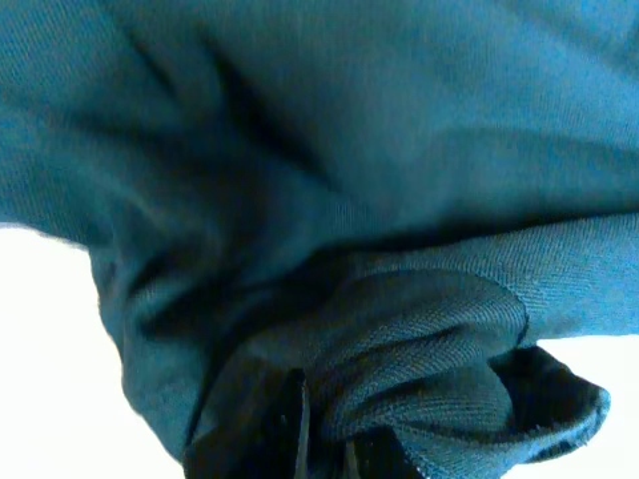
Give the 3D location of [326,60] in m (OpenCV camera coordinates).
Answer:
(0.002, -0.048, 0.117)

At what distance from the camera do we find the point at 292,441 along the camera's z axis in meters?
0.063

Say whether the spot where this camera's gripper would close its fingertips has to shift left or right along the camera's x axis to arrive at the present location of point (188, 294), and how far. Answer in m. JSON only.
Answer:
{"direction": "left", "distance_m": 0.039}

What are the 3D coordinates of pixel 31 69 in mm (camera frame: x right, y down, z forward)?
(-79, -46, 119)

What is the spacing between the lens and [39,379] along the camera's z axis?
0.560 feet

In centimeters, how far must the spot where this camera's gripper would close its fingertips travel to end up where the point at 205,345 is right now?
4.2

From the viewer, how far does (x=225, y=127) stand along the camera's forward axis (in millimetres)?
128

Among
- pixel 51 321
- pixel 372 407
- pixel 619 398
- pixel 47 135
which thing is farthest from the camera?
pixel 619 398

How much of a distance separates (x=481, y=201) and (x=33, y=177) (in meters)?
0.136

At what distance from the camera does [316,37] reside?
0.378 feet

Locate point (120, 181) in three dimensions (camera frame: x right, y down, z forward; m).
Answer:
(-0.057, -0.017, 0.124)

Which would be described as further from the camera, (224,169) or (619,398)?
(619,398)

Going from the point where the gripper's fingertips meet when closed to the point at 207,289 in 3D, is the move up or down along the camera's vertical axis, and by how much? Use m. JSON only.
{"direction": "up", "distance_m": 0.020}

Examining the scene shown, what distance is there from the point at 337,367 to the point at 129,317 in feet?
0.221

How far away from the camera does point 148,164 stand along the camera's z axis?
0.125m

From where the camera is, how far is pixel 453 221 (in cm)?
13.6

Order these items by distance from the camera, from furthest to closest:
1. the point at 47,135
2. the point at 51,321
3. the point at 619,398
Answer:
1. the point at 619,398
2. the point at 51,321
3. the point at 47,135

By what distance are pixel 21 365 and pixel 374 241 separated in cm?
14.5

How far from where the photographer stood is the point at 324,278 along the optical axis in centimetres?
12.4

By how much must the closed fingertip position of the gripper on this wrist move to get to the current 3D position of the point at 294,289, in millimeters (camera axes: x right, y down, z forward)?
(-8, -20, 29)

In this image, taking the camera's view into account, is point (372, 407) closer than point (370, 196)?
Yes

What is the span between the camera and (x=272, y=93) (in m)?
0.122

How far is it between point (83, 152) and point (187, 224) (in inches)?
1.44

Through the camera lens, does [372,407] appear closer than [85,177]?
Yes

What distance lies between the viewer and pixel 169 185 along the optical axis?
0.124 metres

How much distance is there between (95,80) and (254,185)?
0.053m

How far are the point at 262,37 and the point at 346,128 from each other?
0.108 feet
